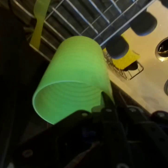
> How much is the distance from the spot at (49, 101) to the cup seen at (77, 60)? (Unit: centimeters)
Around 6.3 centimetres.
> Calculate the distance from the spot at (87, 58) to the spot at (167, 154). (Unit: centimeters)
Roughly 12.3 centimetres.
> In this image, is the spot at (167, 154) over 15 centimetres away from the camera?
no
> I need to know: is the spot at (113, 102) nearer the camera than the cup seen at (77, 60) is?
yes
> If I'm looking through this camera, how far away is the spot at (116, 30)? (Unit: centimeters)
It's 31.3 centimetres away.
